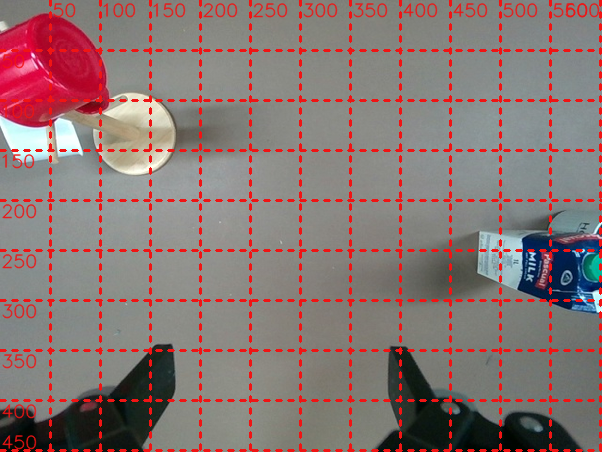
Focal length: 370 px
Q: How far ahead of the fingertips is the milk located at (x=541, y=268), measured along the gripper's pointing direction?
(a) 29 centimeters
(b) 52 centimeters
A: a
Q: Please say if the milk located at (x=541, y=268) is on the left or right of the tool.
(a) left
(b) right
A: b
